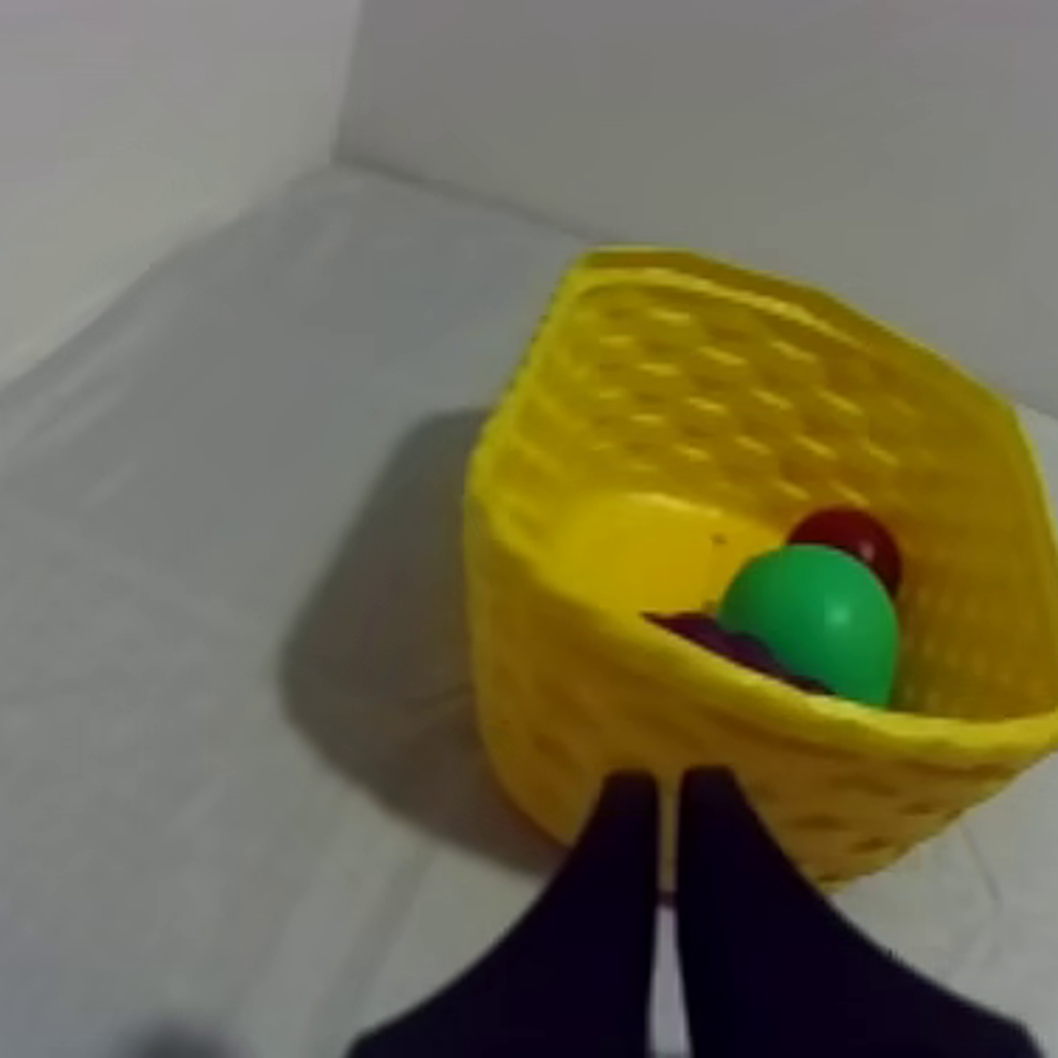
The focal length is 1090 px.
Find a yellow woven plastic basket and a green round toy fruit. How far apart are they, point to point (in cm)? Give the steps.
Yellow woven plastic basket: pixel (603, 676), depth: about 25.5 cm
Green round toy fruit: pixel (808, 623), depth: about 34.5 cm
Offset across the image: about 6.2 cm
Depth offset = 34.5 - 25.5 = 9.0 cm
Straight-line distance = sqrt(offset across the image^2 + depth offset^2) = sqrt(6.2^2 + 9.0^2) = 10.9 cm
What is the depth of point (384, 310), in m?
0.55
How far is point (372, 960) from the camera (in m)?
0.27
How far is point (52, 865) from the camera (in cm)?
26.8
